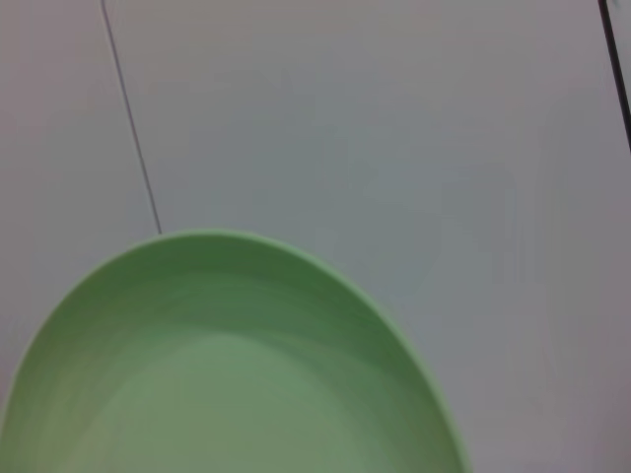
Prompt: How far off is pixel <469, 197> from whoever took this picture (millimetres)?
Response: The depth is 362 mm.

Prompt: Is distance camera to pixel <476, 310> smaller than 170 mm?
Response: nope

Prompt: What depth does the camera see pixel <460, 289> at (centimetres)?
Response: It's 36.9 cm away.

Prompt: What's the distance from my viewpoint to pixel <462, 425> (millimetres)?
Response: Maybe 377 mm.

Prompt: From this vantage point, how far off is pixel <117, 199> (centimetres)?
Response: The depth is 45.8 cm.

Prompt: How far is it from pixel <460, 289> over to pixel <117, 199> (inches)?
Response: I get 10.4 in.

